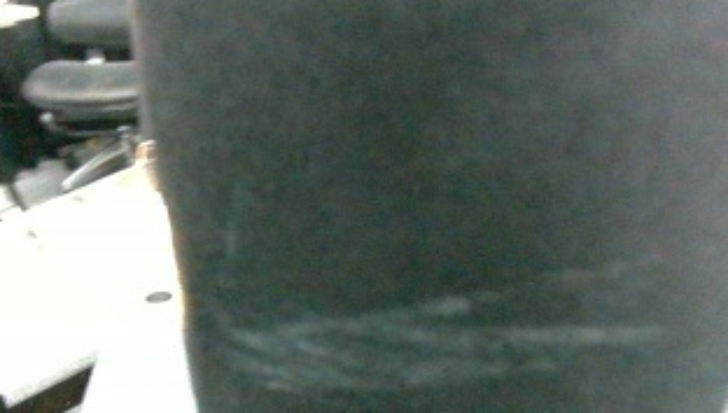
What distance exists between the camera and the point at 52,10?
200.3 centimetres

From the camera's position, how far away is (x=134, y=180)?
0.402 metres

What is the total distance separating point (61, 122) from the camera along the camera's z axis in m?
1.829

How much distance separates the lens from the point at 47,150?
204.8 cm

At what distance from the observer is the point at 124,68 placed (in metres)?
1.962

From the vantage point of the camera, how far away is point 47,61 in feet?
6.640

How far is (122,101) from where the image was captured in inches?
70.71
